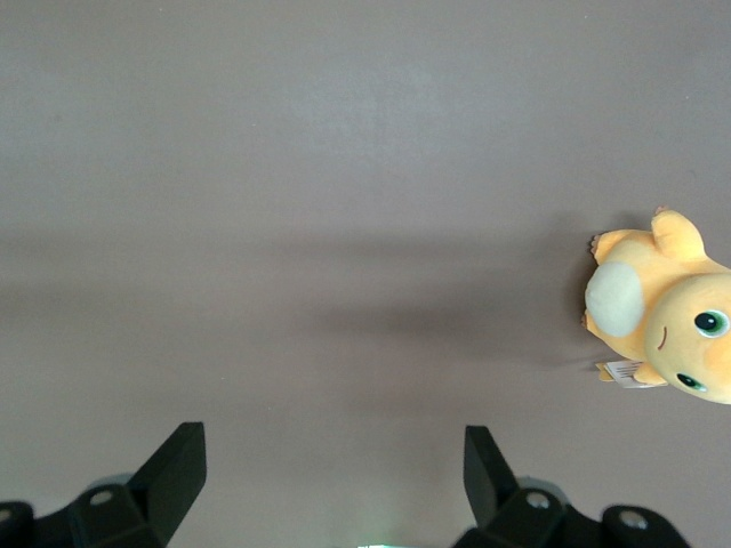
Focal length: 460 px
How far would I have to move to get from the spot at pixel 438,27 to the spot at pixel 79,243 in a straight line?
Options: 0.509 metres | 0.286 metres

0.509 metres

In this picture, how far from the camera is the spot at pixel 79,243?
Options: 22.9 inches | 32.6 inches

22.9 inches

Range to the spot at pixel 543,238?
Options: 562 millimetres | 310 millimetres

562 millimetres

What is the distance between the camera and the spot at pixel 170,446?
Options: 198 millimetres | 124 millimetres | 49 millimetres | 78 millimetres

124 millimetres

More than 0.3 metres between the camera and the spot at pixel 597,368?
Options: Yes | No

Yes

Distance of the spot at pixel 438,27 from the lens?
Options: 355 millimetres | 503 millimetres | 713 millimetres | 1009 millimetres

503 millimetres

